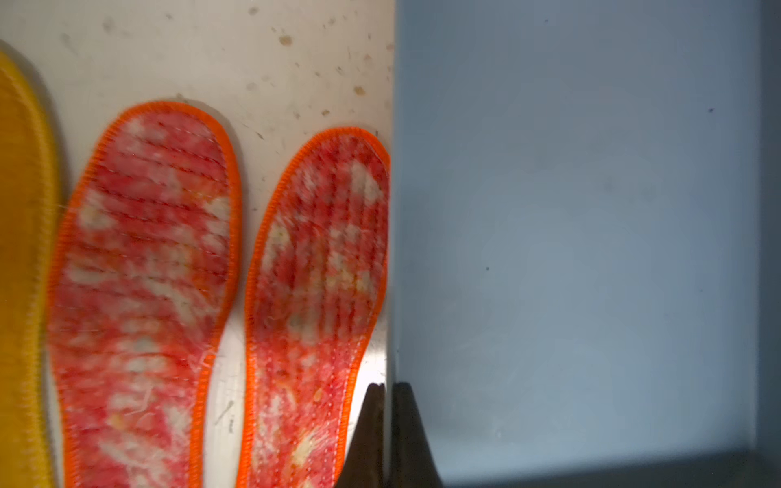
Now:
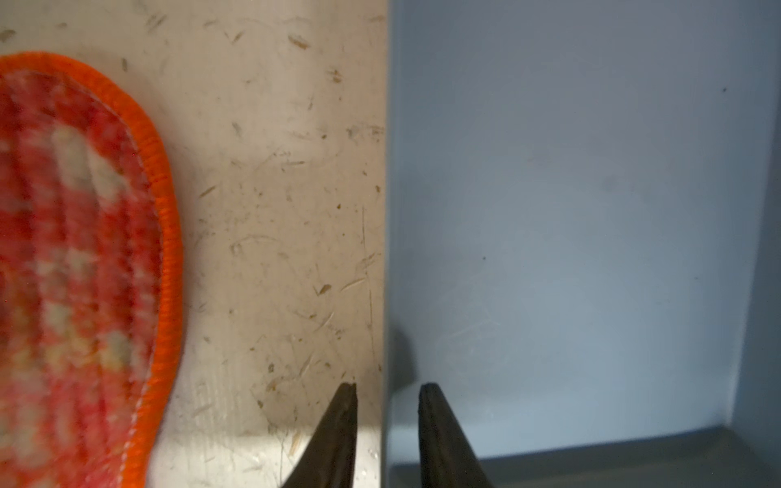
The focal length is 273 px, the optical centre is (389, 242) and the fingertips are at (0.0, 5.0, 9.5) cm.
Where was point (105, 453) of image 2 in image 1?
[348, 341]
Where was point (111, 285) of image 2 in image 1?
[367, 246]
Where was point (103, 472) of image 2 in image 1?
[344, 352]
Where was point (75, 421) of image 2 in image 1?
[336, 320]
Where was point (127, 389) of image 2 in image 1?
[367, 304]
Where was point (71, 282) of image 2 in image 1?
[347, 242]
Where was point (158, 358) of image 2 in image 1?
[381, 289]
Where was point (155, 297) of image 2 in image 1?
[383, 255]
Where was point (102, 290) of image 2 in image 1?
[362, 248]
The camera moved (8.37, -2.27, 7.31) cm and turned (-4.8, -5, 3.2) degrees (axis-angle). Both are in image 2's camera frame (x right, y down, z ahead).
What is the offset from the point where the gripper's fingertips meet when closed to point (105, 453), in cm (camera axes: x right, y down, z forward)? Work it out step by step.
In image 1: (348, 341)
Lens distortion: small
With the camera's turn undone = (348, 341) rotated by (4.8, 5, -3.2) degrees = (378, 317)
Shift in x = 378 - 105 = 273 px
Pixels from centre = 378 - 389 = -11 px
Depth = (focal length × move right - pixels from centre × move ahead) / shift = (273 × 8.37 - (-11) × 7.31) / 273 = (2285.01 - (-80.41)) / 273 = 2365.42 / 273 = 8.7 cm
Right of the camera ≈ -9.1 cm
Down from the camera ≈ 6.3 cm
From the fingertips = (right, down, depth) - fingertips = (-9.1, 6.3, 8.7) - (0.0, 5.0, 9.5) = (-9.1, 1.3, -0.8) cm
Between the fingers? no
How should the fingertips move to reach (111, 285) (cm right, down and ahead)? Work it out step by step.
In image 1: (367, 246)
Lens distortion: small
With the camera's turn undone = (367, 246) rotated by (4.8, 5, -3.2) degrees = (390, 224)
Shift in x = 390 - 111 = 279 px
Pixels from centre = 390 - 389 = 1 px
Depth = (focal length × move right - pixels from centre × move ahead) / shift = (273 × 8.37 - 1 × 7.31) / 279 = (2285.01 - 7.31) / 279 = 2277.7 / 279 = 8.2 cm
Right of the camera = (x - centre x) × depth / focal length = (111 - 389) × 8.2 / 273 = -8.4 cm
Down from the camera = (y - centre y) × depth / focal length = (285 - 242) × 8.2 / 273 = 1.3 cm
From the fingertips = (right, down, depth) - fingertips = (-8.4, 1.3, 8.2) - (0.0, 5.0, 9.5) = (-8.4, -3.7, -1.3) cm
Between the fingers? no
